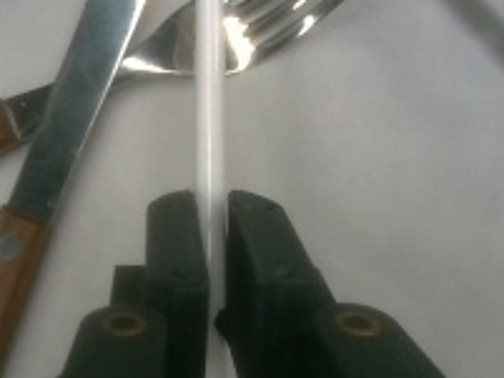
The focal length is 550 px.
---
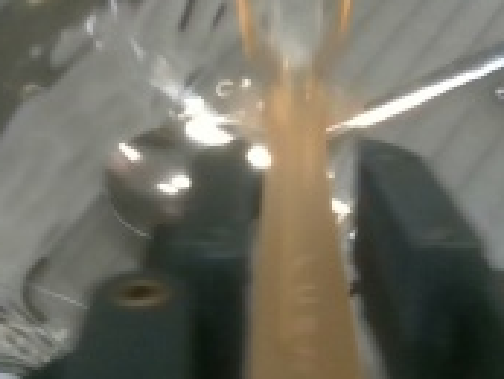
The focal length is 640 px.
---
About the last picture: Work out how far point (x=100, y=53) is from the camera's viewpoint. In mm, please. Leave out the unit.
145
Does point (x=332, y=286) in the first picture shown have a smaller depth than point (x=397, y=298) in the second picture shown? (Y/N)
N
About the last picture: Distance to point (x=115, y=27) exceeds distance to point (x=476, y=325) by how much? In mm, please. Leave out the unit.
76
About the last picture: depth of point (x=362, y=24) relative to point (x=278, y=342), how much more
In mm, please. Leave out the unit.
109
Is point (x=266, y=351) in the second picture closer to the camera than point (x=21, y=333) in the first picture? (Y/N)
Y
